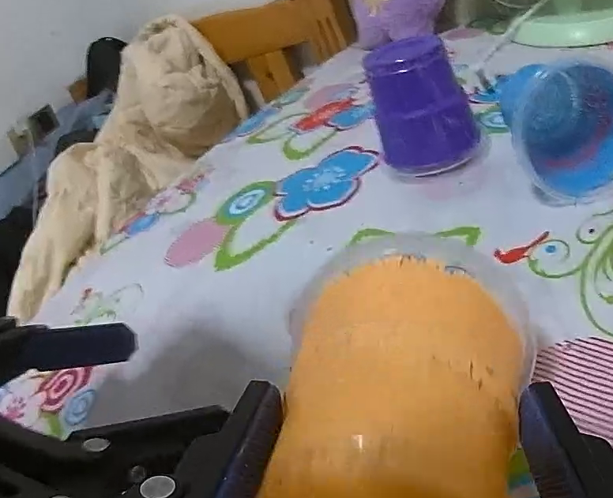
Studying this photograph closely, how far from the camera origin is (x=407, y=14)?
0.573 m

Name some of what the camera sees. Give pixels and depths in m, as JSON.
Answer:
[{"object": "orange cup", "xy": [394, 438], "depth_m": 0.085}]

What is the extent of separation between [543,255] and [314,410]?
0.158 metres

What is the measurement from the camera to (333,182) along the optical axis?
13.84 inches

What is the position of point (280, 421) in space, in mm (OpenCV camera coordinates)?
(-7, 39, 106)

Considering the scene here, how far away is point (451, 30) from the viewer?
23.73 inches

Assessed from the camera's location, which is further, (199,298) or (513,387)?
(199,298)

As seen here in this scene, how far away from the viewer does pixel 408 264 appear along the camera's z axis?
128 mm

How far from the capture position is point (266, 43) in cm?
81.6

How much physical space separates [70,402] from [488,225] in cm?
27.1

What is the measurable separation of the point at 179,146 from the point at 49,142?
62.9cm

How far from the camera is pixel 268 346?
0.238 m

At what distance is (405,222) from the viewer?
0.275 m

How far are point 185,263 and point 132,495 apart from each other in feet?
0.926

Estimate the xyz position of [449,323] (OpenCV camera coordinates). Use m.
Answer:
(0.034, 0.018, 0.111)

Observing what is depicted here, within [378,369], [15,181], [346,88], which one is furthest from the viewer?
[15,181]

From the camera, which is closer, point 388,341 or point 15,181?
point 388,341

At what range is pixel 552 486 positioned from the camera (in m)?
0.078
